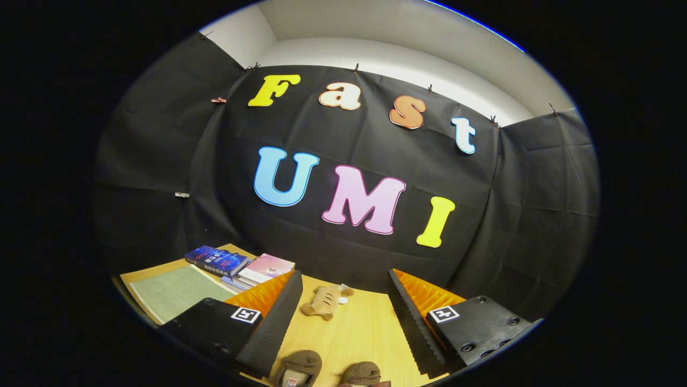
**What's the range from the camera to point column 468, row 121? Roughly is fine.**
About 83 cm

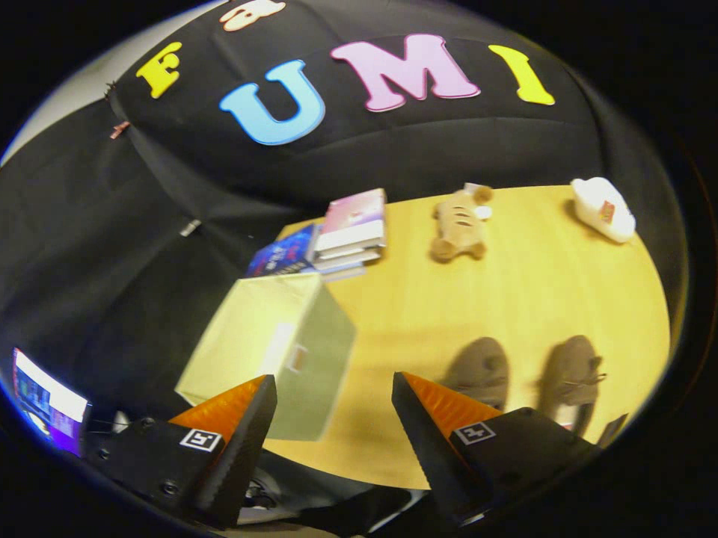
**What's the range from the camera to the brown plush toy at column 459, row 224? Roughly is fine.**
About 48 cm

